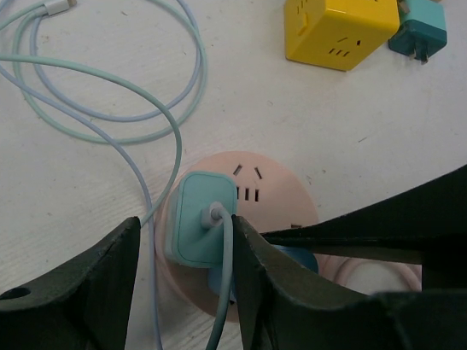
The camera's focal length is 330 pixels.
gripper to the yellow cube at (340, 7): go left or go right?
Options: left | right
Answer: right
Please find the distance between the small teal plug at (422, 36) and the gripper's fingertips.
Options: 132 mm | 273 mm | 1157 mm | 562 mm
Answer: 273 mm
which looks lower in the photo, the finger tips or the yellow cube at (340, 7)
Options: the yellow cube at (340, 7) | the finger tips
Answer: the finger tips
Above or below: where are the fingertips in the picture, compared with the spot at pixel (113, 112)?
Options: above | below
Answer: below
